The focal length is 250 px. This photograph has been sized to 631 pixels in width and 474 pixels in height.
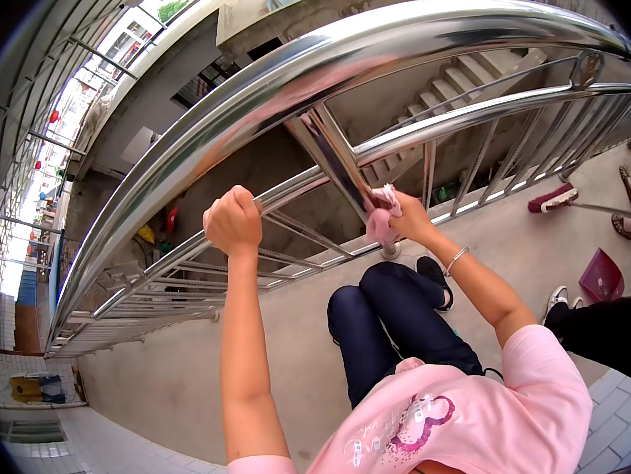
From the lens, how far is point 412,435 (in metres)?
0.186

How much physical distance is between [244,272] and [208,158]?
17.5 centimetres

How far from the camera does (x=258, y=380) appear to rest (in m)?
0.274

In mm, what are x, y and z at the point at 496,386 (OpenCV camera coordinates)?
(205, 166, 179)

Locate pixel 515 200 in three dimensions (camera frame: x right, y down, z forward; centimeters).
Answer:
(90.4, -18.3, 82.5)

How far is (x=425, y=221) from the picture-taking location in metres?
0.408

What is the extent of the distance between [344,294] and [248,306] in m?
0.356

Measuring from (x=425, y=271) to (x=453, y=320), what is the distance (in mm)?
232

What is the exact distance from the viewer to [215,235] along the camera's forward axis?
1.142 feet

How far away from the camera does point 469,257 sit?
35.2cm

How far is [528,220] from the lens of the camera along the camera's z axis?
736 millimetres

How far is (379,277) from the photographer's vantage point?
1.920 ft

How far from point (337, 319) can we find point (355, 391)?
20.1cm

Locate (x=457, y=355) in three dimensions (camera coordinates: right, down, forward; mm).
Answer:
(334, 274, 452)

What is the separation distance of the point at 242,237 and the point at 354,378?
0.456 meters

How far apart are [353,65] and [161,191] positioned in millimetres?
218

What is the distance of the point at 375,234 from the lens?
48.9cm

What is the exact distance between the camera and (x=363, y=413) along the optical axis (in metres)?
0.277
